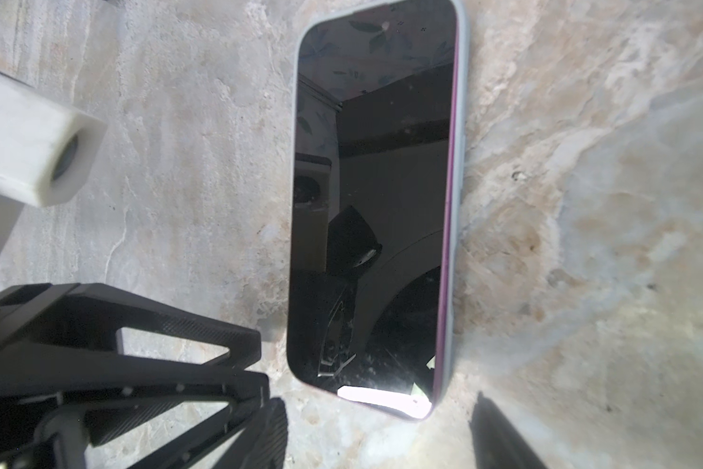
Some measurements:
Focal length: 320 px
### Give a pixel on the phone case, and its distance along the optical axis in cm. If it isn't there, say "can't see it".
(460, 147), 11.9 centimetres

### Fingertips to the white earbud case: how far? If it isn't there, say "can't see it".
can't see it

